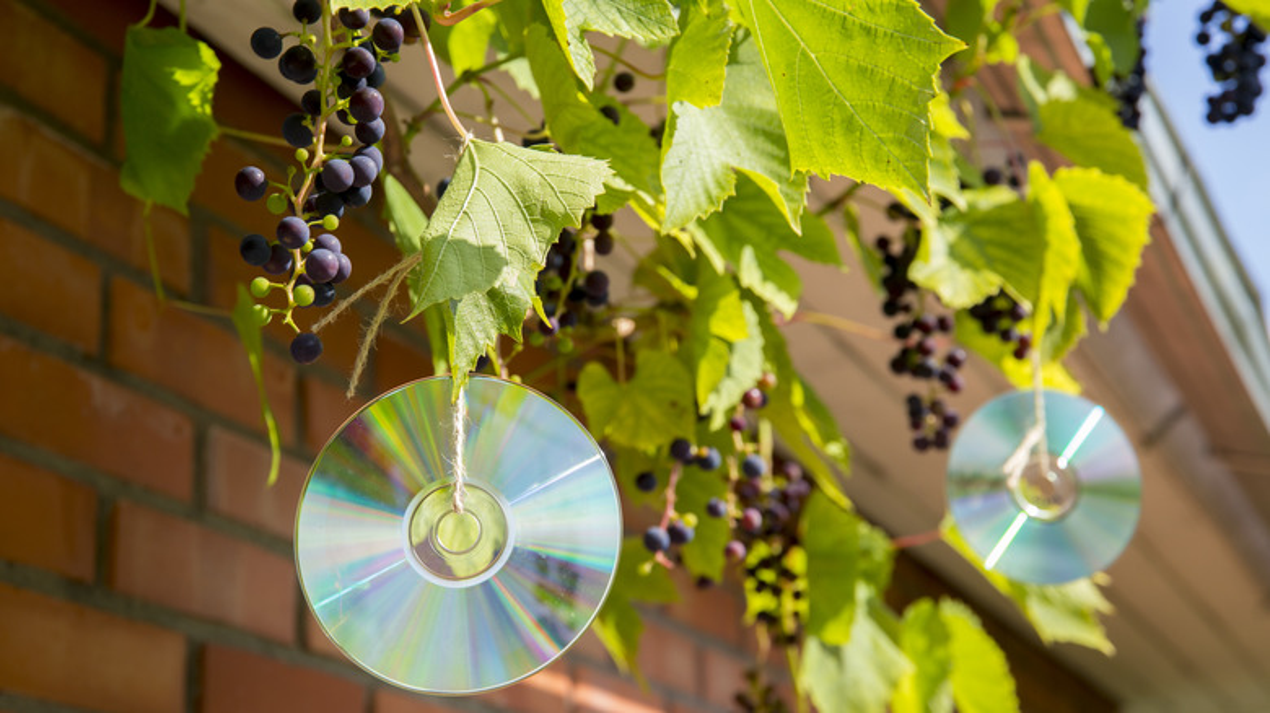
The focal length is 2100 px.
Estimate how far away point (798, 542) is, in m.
1.30
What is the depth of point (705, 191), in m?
0.81
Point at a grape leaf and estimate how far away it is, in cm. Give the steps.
Pixel: (254, 360)
Endpoints: (240, 285), (277, 479)
Span in the image = √((277 - 240)² + (479 - 285)²) = 197 px
Actual span ≈ 8.6 cm
Distance = focal length · actual span / span in the image = 2100 · 8.6 / 197 = 91.7 cm
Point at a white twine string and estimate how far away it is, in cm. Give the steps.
Pixel: (459, 448)
Endpoints: (459, 513), (461, 386)
Span in the image = √((461 - 459)² + (513 - 386)²) = 127 px
Actual span ≈ 4.5 cm
Distance = focal length · actual span / span in the image = 2100 · 4.5 / 127 = 74.4 cm
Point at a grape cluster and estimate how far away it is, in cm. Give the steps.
Pixel: (572, 282)
Endpoints: (539, 345), (598, 214)
Span in the image = √((598 - 539)² + (345 - 214)²) = 144 px
Actual span ≈ 6.6 cm
Distance = focal length · actual span / span in the image = 2100 · 6.6 / 144 = 96.2 cm
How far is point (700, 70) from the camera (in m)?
0.79
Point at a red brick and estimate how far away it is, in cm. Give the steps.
Pixel: (202, 572)
Endpoints: (114, 536), (293, 609)
Span in the image = √((293 - 114)² + (609 - 536)²) = 193 px
Actual span ≈ 9.6 cm
Distance = focal length · actual span / span in the image = 2100 · 9.6 / 193 = 104.5 cm
